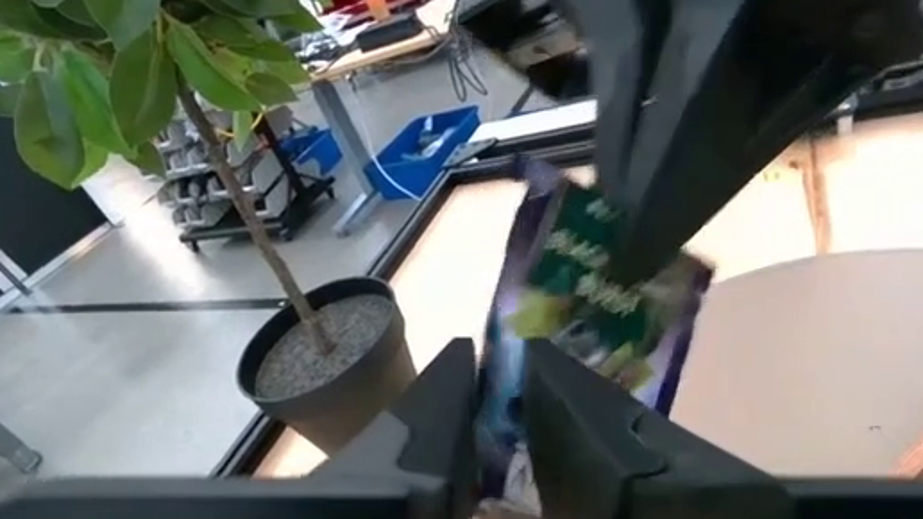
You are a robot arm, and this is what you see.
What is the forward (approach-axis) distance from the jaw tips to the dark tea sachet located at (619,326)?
1.6 cm
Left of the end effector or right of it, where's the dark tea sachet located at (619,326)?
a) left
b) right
b
